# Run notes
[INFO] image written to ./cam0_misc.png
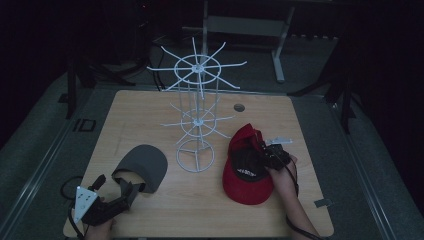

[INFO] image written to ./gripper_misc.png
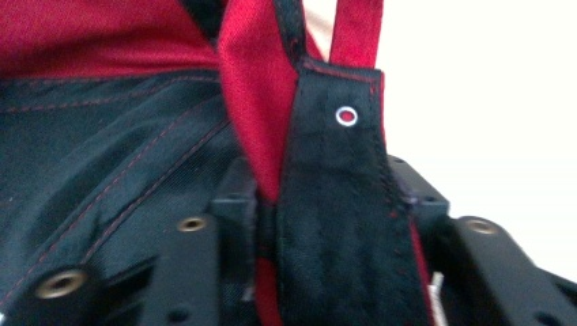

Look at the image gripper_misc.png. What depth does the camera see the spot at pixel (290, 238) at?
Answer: 7.5 centimeters
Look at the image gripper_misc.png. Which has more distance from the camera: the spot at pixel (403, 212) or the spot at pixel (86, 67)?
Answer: the spot at pixel (86, 67)
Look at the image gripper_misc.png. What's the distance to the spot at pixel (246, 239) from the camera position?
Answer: 7.6 centimeters
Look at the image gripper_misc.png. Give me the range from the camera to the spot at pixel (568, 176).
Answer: 12.7 centimeters
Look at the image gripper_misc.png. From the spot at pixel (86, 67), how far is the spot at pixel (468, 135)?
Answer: 19.7 centimeters
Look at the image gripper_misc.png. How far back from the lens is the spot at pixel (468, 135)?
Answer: 13.3 centimeters
